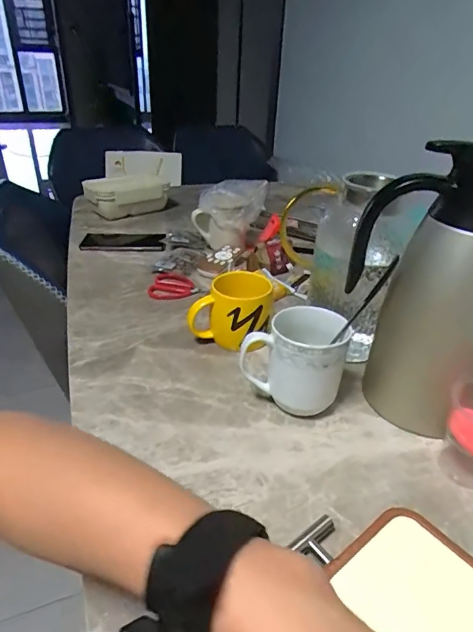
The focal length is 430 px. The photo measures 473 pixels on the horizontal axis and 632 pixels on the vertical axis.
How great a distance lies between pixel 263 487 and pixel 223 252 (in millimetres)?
489

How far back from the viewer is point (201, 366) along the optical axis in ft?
1.774

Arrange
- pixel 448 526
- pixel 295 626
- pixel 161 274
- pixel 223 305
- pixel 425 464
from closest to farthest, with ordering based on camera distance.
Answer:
pixel 295 626 → pixel 448 526 → pixel 425 464 → pixel 223 305 → pixel 161 274

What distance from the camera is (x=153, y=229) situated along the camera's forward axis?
35.26 inches

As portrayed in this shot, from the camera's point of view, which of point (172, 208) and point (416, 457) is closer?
point (416, 457)

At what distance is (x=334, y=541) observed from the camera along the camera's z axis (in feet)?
1.174

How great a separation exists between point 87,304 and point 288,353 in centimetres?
37.2

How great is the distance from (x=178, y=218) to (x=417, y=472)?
74.3cm

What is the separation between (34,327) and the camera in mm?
707

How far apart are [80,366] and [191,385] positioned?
0.466 ft

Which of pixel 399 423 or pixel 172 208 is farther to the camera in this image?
pixel 172 208

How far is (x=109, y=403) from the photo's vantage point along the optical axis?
47.4cm

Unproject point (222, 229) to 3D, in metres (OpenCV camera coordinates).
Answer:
(-0.027, -0.168, 0.825)

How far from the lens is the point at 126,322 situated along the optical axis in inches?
23.67

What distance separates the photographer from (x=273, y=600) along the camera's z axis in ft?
0.590

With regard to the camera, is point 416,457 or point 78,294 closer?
point 416,457

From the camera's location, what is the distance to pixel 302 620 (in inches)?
6.95

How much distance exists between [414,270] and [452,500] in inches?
8.57

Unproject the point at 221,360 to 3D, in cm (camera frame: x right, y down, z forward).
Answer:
(-1.9, 5.7, 54.6)

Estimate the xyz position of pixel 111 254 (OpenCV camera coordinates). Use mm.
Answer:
(-235, -116, 801)

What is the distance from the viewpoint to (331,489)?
394mm

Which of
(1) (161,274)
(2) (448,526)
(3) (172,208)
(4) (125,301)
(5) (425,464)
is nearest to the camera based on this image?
(2) (448,526)

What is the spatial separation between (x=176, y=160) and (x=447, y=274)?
1.288 m
